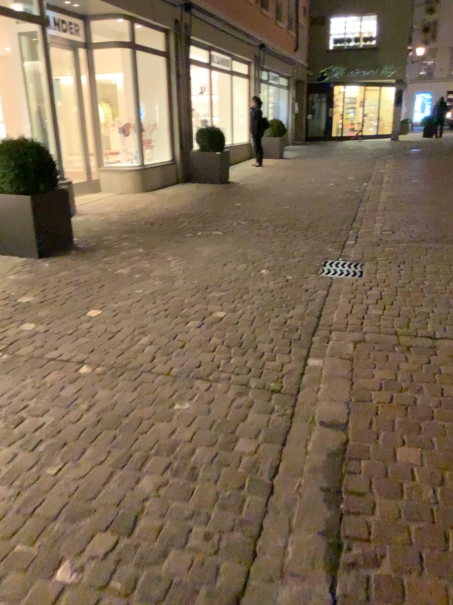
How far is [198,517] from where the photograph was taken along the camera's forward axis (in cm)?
172

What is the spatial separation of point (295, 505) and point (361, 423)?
612 mm

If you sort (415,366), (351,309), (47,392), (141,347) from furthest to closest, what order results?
(351,309)
(141,347)
(415,366)
(47,392)

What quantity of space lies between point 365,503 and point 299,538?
288 mm

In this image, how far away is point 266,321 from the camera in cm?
334

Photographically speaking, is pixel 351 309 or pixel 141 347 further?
pixel 351 309

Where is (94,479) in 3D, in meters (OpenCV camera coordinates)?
(-0.49, 0.69, 1.89)

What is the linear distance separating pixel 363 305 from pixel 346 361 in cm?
91

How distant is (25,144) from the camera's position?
184 inches

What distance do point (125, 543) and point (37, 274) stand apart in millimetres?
3094

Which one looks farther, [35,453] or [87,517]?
[35,453]

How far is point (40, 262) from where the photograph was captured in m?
4.57

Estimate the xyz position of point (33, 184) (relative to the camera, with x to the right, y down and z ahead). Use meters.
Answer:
(-1.78, -1.03, 4.62)

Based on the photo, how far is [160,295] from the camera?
3.80m

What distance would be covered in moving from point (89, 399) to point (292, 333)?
134cm

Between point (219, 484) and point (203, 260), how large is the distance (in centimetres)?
300

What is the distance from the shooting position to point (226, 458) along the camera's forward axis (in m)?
2.01

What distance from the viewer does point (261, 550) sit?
1.60 metres

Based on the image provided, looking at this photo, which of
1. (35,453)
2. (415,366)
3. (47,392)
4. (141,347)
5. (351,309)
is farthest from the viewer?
(351,309)

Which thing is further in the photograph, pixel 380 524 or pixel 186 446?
pixel 186 446

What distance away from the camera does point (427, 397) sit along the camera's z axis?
94.7 inches

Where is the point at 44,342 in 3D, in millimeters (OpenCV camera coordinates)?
(-1089, 282, 3020)

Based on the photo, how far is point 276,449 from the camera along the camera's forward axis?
2.07m
